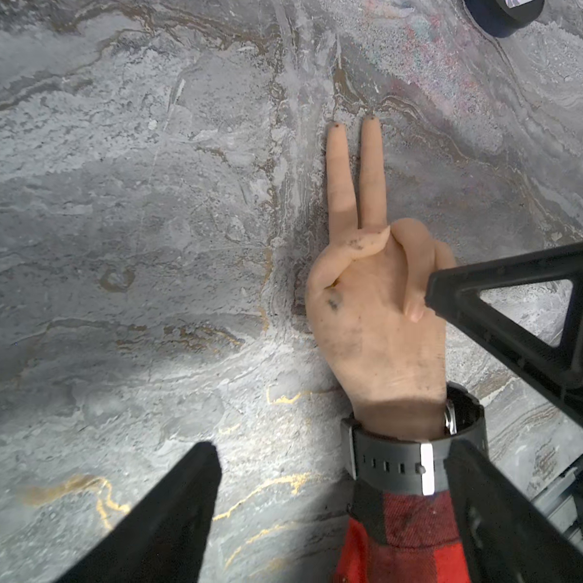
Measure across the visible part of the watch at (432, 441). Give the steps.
Real size ≈ 7.8 cm
Edge pixels: (347, 469), (484, 424)
Apparent size = √((484 − 347)² + (469 − 424)²) = 144 px
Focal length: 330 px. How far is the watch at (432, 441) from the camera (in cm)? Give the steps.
Depth = focal length × real size / apparent size = 330 × 7.8 / 144 = 17.9 cm
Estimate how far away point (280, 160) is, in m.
0.20
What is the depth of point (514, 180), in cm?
28.8
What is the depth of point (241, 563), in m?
0.18
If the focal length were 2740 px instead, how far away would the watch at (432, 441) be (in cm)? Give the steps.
Depth = focal length × real size / apparent size = 2740 × 7.8 / 144 = 148.4 cm
